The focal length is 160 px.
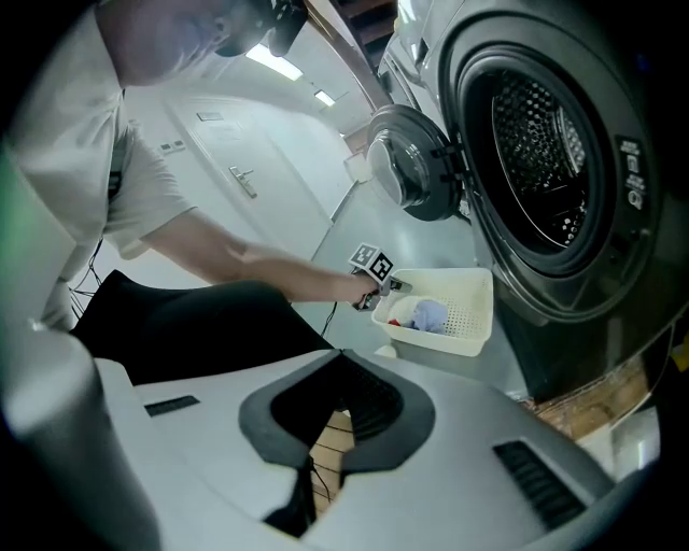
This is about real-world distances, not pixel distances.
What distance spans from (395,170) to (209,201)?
1.200 metres

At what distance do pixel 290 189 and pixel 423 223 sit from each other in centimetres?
146.7

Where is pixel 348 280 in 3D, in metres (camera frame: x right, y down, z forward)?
(0.008, 0.019, 0.367)

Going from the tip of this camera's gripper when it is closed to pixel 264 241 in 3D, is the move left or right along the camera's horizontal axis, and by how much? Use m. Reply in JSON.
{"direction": "left", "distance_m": 0.648}

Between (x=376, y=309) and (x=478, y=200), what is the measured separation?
477mm

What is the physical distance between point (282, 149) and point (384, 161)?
6.725 feet

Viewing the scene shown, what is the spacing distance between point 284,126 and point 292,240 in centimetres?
209.9

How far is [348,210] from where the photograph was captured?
2.488 m

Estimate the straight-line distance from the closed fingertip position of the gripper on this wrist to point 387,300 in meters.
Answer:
0.522

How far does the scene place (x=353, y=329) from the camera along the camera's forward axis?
30.18 inches

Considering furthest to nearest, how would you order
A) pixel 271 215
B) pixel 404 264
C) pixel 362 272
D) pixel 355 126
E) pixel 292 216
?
1. pixel 355 126
2. pixel 292 216
3. pixel 271 215
4. pixel 404 264
5. pixel 362 272

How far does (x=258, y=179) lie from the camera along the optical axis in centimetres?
133.3

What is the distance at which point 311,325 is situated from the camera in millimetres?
958

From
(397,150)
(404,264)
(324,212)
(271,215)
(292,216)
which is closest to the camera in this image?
(397,150)

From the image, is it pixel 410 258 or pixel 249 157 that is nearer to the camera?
pixel 410 258

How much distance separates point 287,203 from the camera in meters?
1.609

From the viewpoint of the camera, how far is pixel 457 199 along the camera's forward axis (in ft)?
1.454

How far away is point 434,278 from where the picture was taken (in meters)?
0.569

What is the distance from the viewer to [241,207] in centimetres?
111.9

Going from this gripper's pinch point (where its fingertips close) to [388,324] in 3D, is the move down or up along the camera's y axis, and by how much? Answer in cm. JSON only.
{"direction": "down", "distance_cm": 11.7}

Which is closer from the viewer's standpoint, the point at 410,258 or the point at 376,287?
the point at 376,287

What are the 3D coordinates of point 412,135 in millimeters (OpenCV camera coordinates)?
(205, -414, 383)

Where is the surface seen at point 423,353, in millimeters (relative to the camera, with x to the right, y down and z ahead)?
(278, 287, 505)

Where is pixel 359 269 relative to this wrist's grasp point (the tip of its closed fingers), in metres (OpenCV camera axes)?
(0.041, -0.059, 0.280)

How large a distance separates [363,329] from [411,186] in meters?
0.631

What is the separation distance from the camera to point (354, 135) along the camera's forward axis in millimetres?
3972
